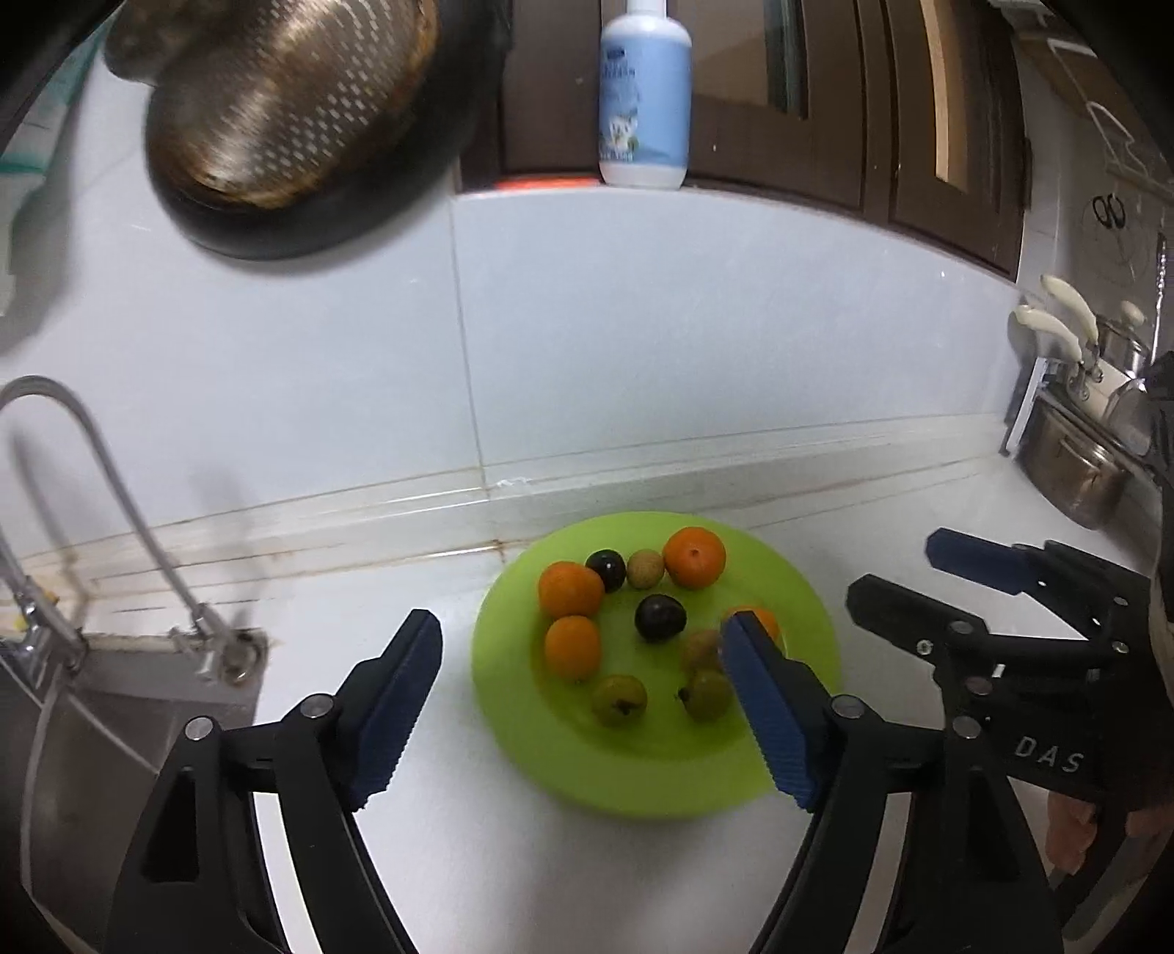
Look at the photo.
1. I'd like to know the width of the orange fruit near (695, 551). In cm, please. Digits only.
3.9
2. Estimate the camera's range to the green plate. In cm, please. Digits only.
19.2
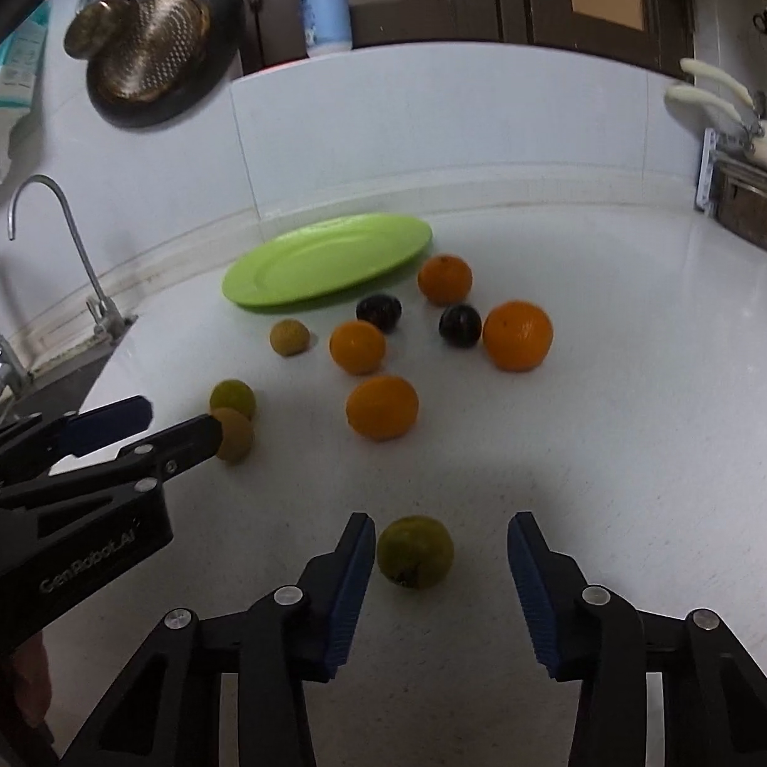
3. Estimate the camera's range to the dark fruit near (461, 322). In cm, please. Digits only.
22.9
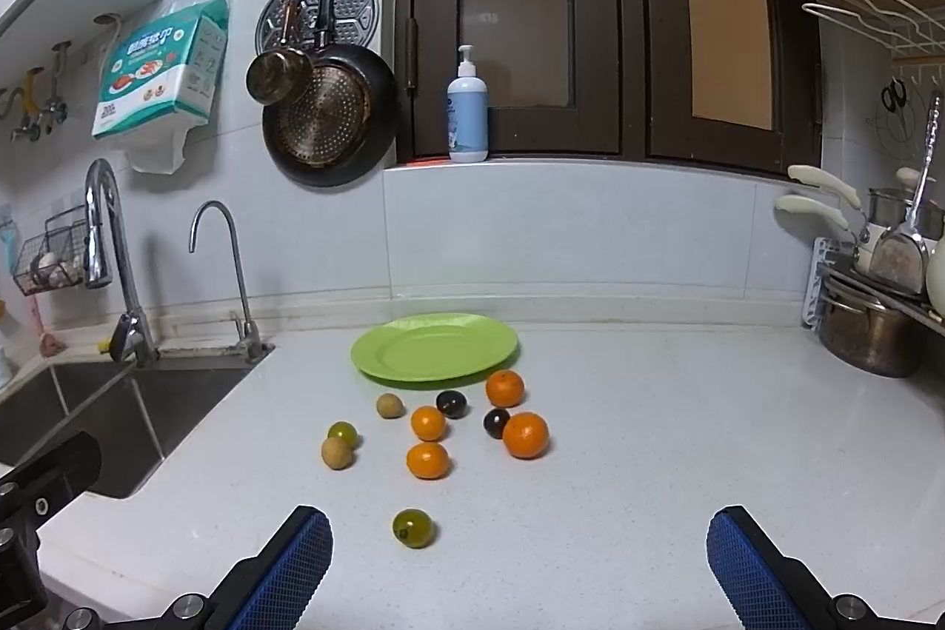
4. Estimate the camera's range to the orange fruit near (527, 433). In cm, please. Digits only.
38.3
